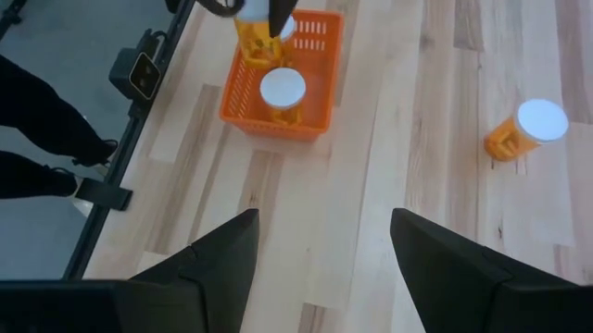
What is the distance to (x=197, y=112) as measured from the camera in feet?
1.214

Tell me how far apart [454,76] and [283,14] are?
0.812 feet

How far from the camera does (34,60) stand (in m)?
1.136

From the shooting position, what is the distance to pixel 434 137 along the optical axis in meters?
0.350

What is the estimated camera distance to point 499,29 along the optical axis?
0.397 m

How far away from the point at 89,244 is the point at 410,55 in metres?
0.441

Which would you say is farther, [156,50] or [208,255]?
[156,50]

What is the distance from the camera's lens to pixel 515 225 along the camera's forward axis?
31.5 centimetres

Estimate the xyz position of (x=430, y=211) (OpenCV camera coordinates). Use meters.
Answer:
(0.144, 0.046, 0.322)

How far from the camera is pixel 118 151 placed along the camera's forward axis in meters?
0.354

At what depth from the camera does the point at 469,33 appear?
0.397m

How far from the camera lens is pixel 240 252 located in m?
0.081

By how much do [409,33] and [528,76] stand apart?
0.515 feet

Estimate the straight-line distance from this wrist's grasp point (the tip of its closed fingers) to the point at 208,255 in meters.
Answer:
0.051

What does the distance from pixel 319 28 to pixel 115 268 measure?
351 mm

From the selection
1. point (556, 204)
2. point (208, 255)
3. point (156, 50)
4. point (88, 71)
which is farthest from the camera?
point (88, 71)

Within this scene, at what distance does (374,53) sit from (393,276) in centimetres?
27.4

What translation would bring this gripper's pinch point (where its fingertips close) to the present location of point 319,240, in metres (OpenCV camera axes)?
(0.013, 0.057, 0.207)

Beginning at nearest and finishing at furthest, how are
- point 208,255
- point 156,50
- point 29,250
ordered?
point 208,255 → point 156,50 → point 29,250

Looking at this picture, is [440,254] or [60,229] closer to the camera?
[440,254]

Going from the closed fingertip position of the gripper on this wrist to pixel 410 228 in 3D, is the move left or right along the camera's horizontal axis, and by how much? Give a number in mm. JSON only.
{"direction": "right", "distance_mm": 24}

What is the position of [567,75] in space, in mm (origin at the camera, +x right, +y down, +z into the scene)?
(338, -116, 371)

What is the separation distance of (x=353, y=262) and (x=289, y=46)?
23.9 centimetres

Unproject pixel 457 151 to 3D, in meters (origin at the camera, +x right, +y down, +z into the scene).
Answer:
(0.185, -0.020, 0.344)

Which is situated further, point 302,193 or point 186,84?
point 186,84

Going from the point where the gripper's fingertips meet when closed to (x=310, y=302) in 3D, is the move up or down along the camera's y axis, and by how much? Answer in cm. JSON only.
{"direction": "down", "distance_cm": 11.4}

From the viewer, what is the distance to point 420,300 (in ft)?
0.280
